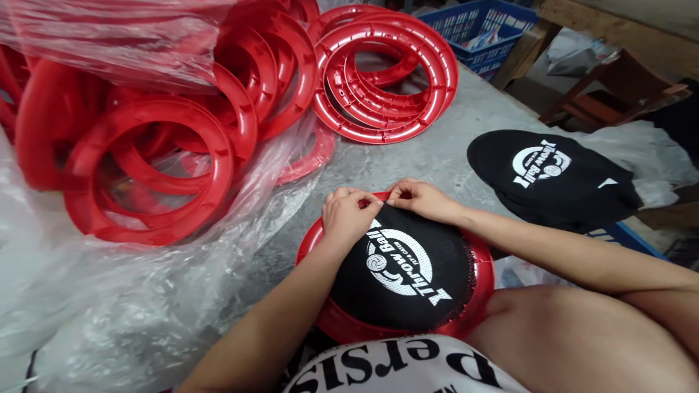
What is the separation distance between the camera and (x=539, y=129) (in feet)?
1.32

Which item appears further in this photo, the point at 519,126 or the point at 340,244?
the point at 519,126

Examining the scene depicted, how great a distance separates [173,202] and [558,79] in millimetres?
2570

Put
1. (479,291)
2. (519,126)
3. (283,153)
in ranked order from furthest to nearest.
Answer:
1. (519,126)
2. (283,153)
3. (479,291)

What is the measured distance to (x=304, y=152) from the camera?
1.327 ft

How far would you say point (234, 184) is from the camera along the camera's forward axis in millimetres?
377

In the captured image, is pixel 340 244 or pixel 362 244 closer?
pixel 340 244

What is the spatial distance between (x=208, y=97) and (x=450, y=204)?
54.3cm

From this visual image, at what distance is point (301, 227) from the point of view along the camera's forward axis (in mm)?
370

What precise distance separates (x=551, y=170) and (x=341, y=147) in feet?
1.42

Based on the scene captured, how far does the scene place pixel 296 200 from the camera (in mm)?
389

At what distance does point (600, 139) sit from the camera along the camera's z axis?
68.5 centimetres

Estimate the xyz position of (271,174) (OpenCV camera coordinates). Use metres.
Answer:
(-0.130, -0.049, 0.351)

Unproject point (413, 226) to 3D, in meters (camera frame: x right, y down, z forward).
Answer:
(0.106, 0.066, 0.317)

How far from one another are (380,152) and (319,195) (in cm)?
17.9

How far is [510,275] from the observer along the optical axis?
33.10 inches

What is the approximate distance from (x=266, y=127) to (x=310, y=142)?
8.4 cm

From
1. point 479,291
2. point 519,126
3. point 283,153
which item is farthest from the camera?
point 519,126

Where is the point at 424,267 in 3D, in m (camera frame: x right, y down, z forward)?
(0.112, 0.139, 0.286)

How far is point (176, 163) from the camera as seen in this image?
426mm

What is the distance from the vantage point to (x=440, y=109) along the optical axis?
41.6 centimetres

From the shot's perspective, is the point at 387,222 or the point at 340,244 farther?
the point at 387,222

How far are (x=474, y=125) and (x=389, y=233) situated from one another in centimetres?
40.1
